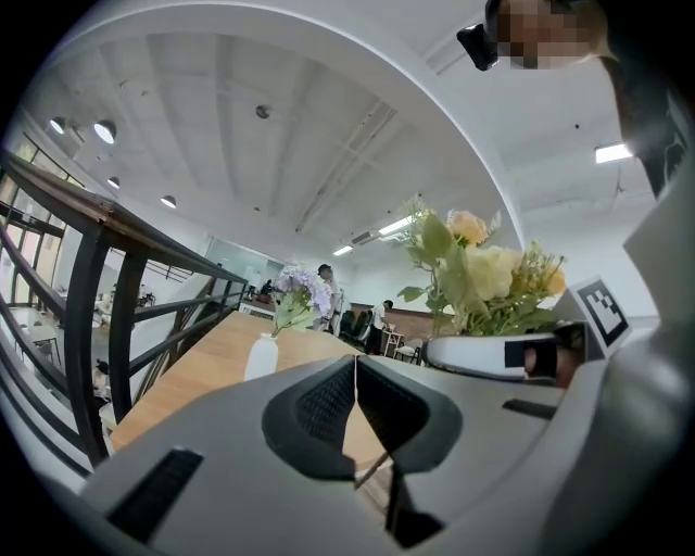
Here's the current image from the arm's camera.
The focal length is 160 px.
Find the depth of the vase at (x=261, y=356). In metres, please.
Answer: 0.30
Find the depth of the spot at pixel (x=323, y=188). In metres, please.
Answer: 3.50
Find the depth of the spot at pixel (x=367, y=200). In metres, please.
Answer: 3.47
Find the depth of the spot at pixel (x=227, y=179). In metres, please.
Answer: 3.62
